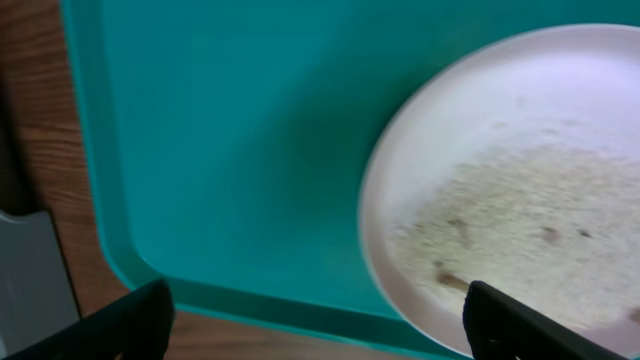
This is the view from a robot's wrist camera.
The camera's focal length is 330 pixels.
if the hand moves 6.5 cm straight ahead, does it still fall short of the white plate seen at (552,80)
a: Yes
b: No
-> a
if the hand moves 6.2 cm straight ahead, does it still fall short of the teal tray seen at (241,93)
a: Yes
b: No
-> a
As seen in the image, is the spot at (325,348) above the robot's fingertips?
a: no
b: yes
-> a
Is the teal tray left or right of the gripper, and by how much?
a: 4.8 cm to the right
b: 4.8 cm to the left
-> b
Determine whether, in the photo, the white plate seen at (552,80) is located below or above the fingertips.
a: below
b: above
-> b
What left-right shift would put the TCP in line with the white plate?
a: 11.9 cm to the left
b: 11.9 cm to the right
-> b
